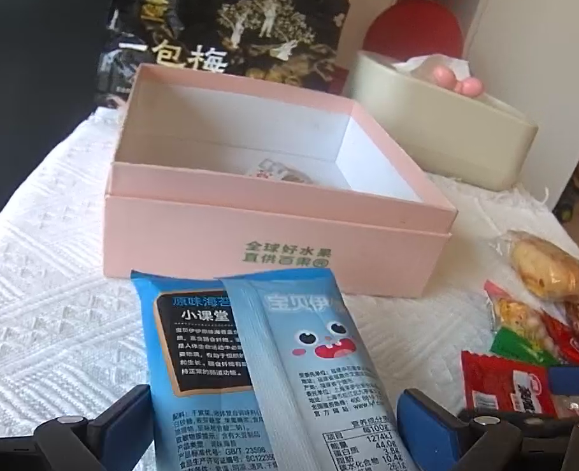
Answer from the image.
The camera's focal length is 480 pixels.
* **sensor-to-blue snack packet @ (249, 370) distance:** 0.139 m
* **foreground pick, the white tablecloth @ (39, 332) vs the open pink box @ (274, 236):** The white tablecloth
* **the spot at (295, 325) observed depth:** 0.157 m
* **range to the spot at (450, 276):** 0.344 m
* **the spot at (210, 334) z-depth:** 0.147 m
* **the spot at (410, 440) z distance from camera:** 0.125 m
